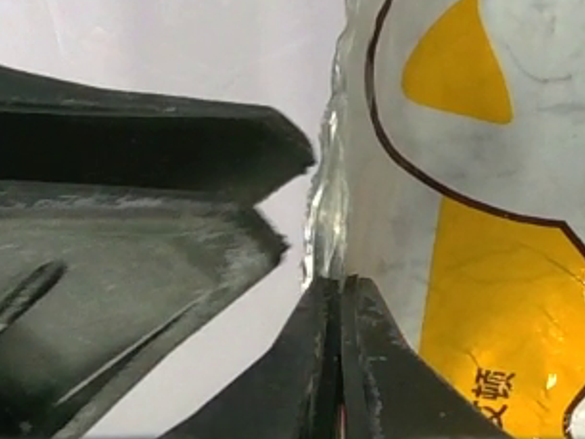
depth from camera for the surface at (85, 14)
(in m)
0.555

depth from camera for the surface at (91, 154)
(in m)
0.169

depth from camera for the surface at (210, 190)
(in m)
0.166

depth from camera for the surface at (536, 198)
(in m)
0.155

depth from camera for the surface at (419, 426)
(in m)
0.081

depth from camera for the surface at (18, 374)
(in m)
0.162

